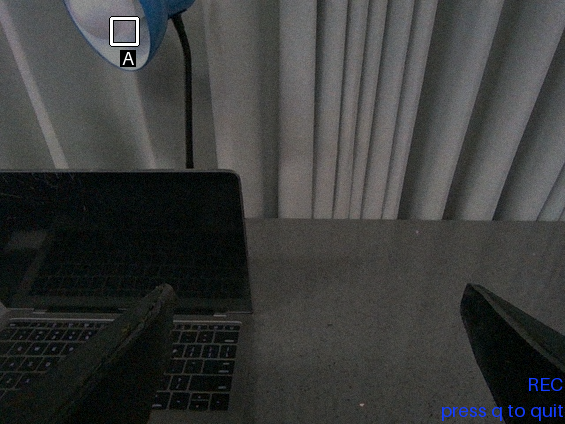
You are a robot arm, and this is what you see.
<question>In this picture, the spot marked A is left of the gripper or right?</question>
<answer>Left</answer>
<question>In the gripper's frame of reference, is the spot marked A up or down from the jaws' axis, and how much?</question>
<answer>5.6 cm up</answer>
